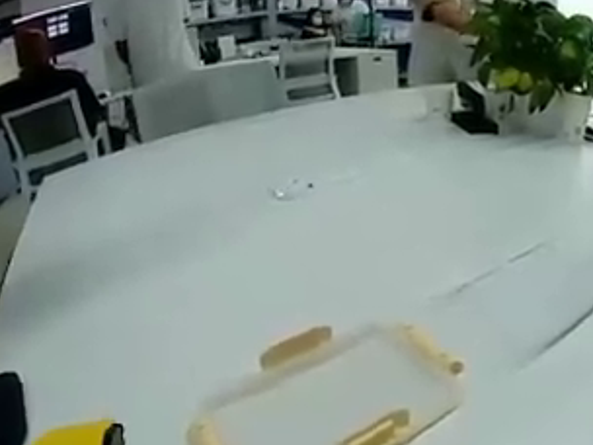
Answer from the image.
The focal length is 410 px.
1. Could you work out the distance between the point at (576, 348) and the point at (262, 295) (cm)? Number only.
30.0
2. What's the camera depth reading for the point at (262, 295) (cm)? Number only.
40.9
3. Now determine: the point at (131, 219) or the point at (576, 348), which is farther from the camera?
point at (131, 219)
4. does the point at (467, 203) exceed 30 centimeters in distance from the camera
Yes.
